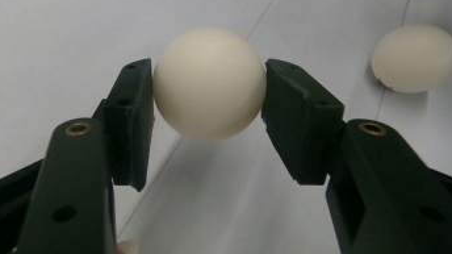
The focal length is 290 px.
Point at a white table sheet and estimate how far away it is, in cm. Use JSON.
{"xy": [11, 29], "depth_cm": 17.0}
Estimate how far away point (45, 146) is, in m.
0.14
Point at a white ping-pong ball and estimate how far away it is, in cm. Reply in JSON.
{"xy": [208, 86], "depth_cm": 7.7}
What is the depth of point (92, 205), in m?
0.05
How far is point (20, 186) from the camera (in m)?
0.07
